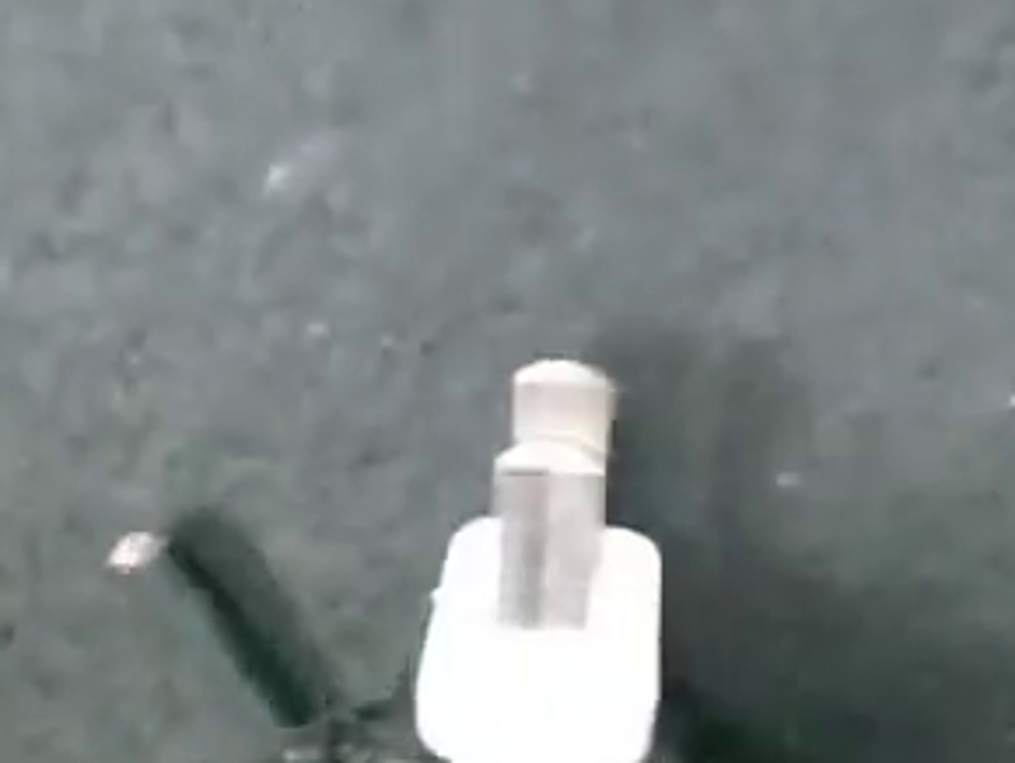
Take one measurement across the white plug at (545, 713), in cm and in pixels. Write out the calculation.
Real span ≈ 1.6 cm
Edges: (418, 690), (649, 732)
Apparent span = sqrt((649 - 418)^2 + (732 - 690)^2) = 235 px
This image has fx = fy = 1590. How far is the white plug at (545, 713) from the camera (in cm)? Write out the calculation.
Distance from the camera = focal length * real span / apparent span = 1590 * 1.6 / 235 = 10.8 cm
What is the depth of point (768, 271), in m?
0.106
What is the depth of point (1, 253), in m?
0.108
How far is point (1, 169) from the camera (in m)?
0.106
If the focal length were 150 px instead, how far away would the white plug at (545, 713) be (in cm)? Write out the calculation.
Distance from the camera = focal length * real span / apparent span = 150 * 1.6 / 235 = 1.0 cm
